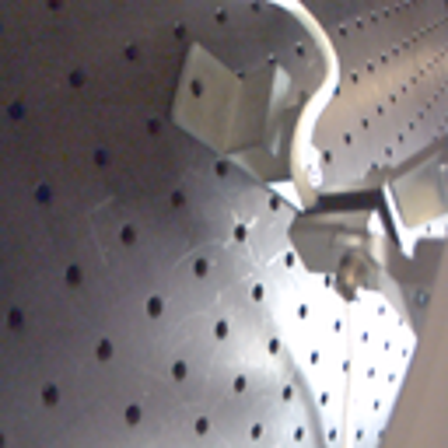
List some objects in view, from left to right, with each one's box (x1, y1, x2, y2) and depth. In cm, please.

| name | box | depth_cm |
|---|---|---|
| perforated metal panel | [0, 0, 448, 448] | 14.1 |
| metal bracket | [172, 42, 301, 182] | 14.6 |

